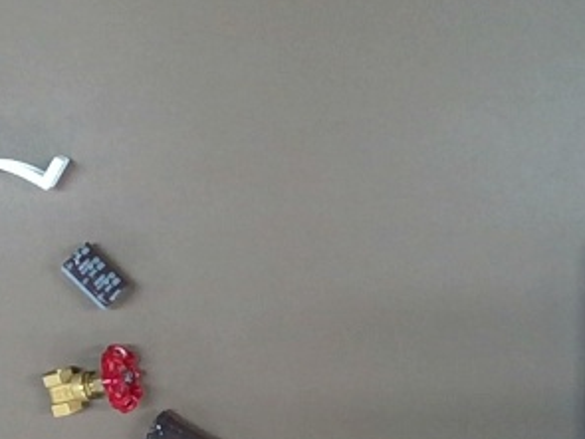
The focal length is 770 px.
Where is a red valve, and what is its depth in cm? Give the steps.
Position in the image: (121, 378)
Endpoints: (121, 346), (121, 412)
Size in pixels = 412 - 346 = 66 px
Real size ≈ 4.9 cm
Depth = focal length × real size / size in pixels = 770 × 4.9 / 66 = 57.2 cm
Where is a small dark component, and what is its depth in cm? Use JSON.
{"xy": [169, 438], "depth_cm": 59.7}
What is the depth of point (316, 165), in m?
0.588
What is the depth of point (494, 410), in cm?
60.6
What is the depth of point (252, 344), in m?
0.607
